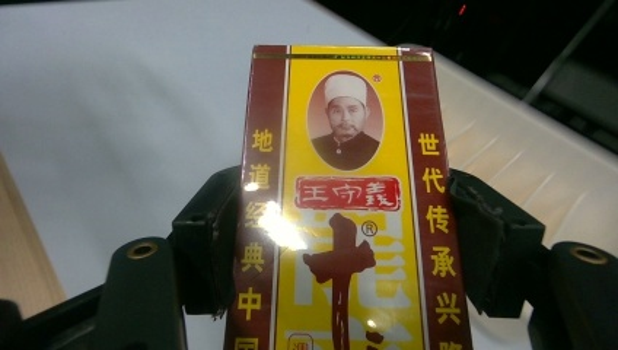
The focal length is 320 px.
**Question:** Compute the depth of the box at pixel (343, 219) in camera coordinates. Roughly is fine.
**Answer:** 0.07 m

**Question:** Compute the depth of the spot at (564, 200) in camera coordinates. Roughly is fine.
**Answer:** 0.25 m

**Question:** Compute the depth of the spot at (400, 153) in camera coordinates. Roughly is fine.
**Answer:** 0.08 m

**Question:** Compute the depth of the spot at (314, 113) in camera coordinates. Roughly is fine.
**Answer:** 0.08 m

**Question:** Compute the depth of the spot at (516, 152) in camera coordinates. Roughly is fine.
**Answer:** 0.28 m

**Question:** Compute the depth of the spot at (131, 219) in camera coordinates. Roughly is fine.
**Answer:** 0.23 m

